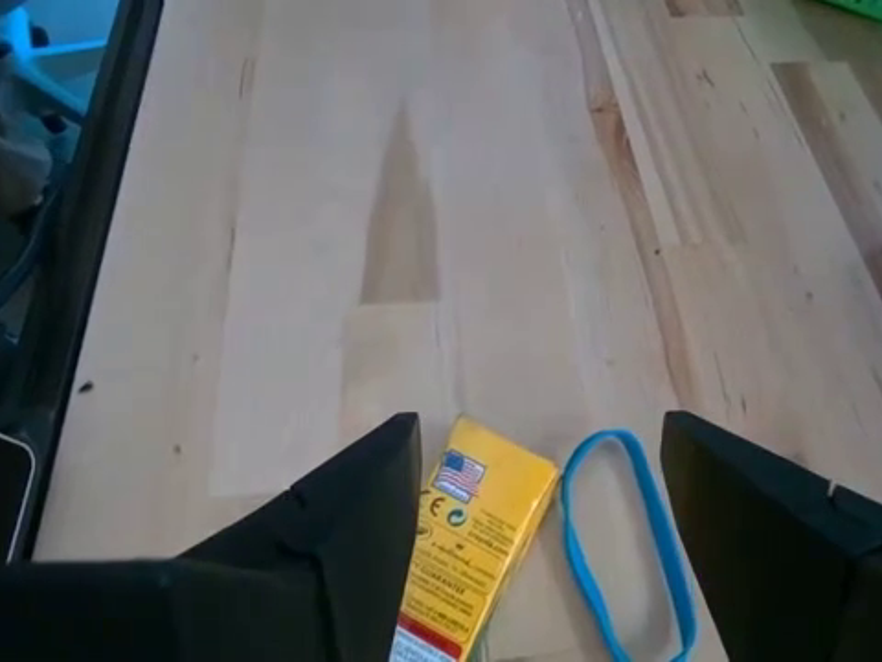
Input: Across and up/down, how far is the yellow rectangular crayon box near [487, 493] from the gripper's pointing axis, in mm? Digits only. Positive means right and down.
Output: [-14, 58]
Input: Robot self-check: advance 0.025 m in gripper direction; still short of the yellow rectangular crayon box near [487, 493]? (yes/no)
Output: Yes.
